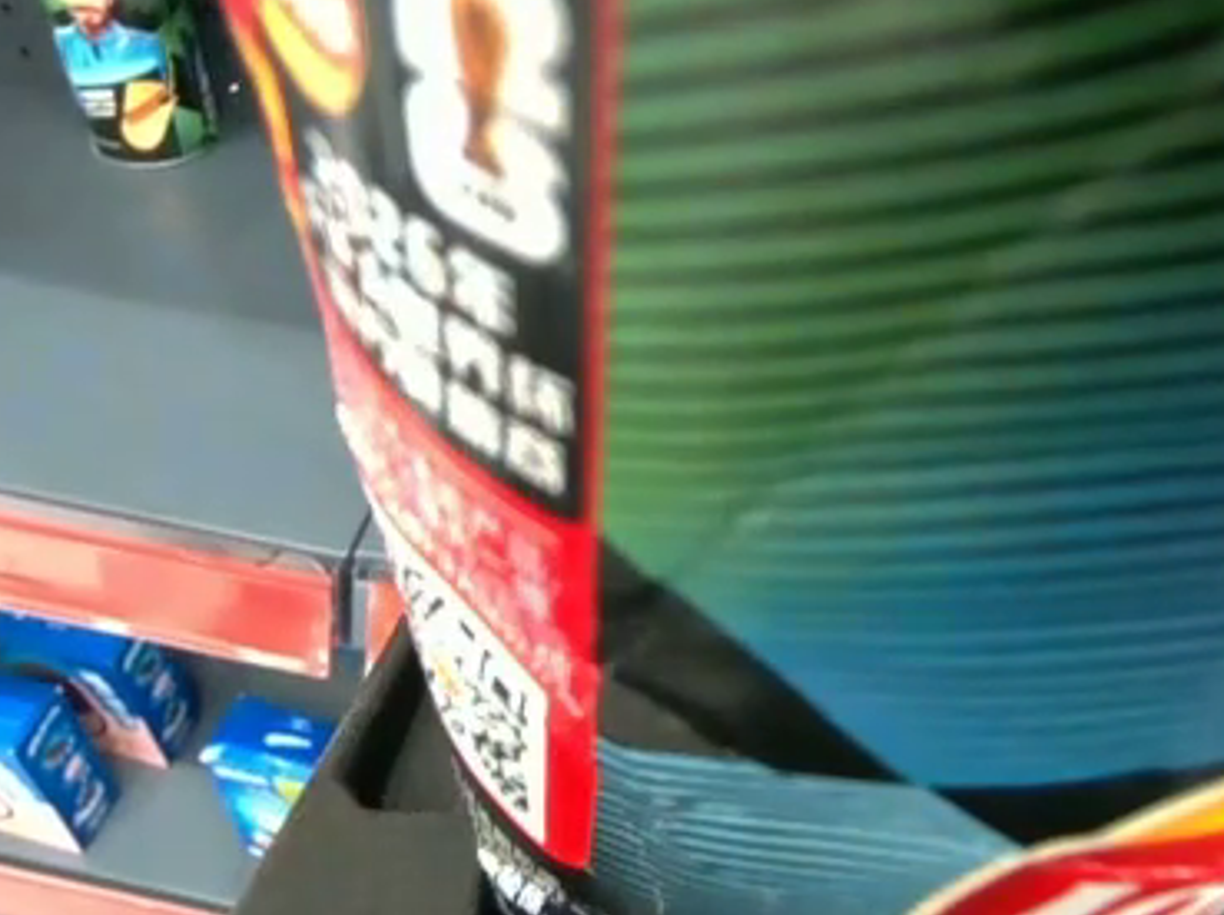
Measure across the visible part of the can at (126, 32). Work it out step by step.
Actual size ≈ 6.8 cm
Opposite edges: (56, 53), (193, 13)
Size in the image = √((193 − 56)² + (53 − 13)²) = 143 px
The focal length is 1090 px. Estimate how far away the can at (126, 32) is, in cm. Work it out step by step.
Distance from the camera = focal length × actual size ÷ size in the image = 1090 × 6.8 ÷ 143 = 51.8 cm
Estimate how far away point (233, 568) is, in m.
0.390
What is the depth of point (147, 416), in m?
0.435
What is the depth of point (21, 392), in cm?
44.3
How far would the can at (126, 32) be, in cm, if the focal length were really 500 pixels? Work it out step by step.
Distance from the camera = focal length × actual size ÷ size in the image = 500 × 6.8 ÷ 143 = 23.8 cm
